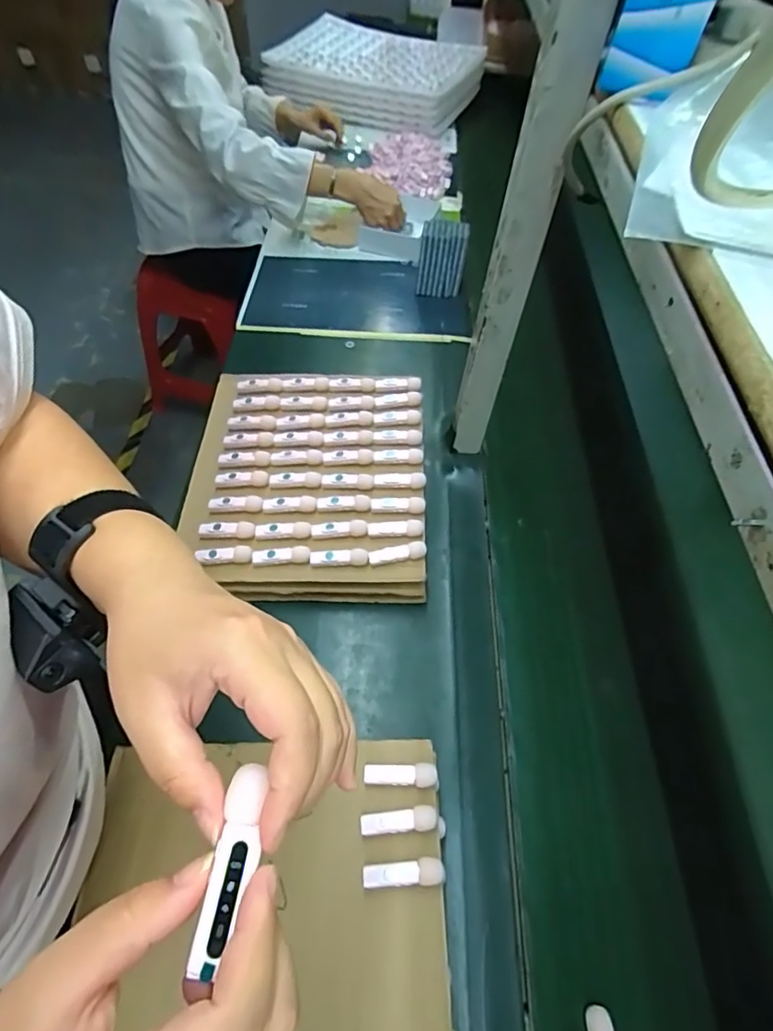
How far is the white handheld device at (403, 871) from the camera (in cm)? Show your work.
Edge pixels: (362, 876), (444, 871)
Physical span ~ 6.8 cm
Apparent span = sqrt((444 - 362)**2 + (876 - 871)**2) = 82 px
Focal length ~ 540 px
Distance = focal length * physical span / apparent span = 540 * 6.8 / 82 = 44.8 cm
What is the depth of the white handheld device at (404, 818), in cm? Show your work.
Edge pixels: (360, 823), (439, 817)
Physical span ~ 6.8 cm
Apparent span = sqrt((439 - 360)**2 + (823 - 817)**2) = 79 px
Distance = focal length * physical span / apparent span = 540 * 6.8 / 79 = 46.5 cm
